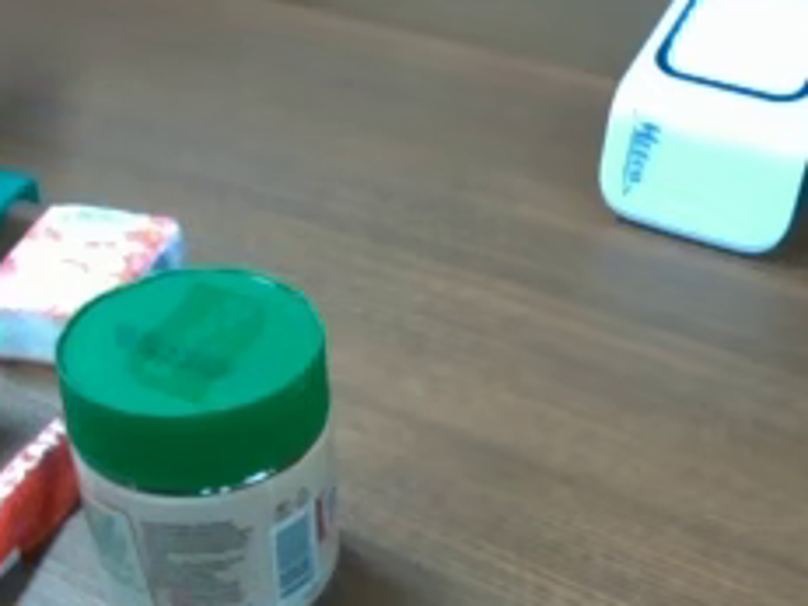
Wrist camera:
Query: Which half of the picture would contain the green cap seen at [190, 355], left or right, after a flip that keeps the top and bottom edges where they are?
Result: Right
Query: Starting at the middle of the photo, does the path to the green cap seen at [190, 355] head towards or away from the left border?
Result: Towards
